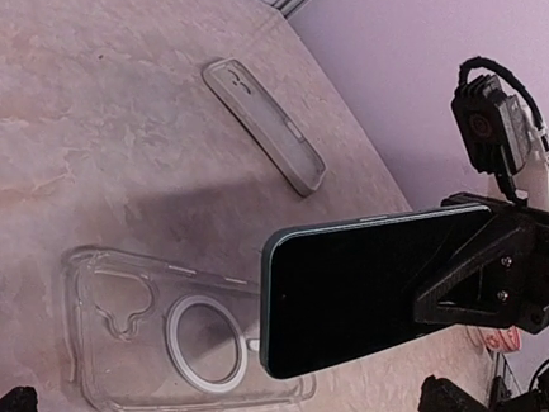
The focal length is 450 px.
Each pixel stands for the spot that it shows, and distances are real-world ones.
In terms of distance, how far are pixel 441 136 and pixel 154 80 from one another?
0.550 m

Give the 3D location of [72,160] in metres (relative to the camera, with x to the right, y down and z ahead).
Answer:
(-0.108, -0.024, 0.223)

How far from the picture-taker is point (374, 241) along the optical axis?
19.9 centimetres

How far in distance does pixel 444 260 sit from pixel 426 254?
0.048ft

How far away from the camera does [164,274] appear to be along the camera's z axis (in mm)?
233

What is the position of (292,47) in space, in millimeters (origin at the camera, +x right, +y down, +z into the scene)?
(31, -246, 671)

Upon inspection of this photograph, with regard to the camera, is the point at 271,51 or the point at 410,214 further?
the point at 271,51

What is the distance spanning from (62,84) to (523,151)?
0.278 m

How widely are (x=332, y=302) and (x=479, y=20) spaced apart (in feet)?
2.193

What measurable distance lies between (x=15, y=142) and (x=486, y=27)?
0.725 m

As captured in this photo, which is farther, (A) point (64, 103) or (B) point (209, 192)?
(B) point (209, 192)

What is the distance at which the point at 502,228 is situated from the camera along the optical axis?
227 mm

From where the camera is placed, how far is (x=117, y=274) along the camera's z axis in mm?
209

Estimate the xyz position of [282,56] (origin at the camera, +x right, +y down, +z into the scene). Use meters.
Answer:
(0.013, -0.209, 0.605)

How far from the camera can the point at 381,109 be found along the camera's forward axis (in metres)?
0.772

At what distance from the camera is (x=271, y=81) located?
1.698 feet

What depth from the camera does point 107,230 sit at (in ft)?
0.714

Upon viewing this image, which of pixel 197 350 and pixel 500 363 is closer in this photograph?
pixel 197 350

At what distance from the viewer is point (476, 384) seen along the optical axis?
523mm

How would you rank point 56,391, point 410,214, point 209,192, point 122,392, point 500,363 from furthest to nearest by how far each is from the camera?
point 500,363, point 209,192, point 410,214, point 122,392, point 56,391

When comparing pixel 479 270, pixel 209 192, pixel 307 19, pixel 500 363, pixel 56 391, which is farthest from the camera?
pixel 307 19

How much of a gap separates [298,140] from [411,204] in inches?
14.85

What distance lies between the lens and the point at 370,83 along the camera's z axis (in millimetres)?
776
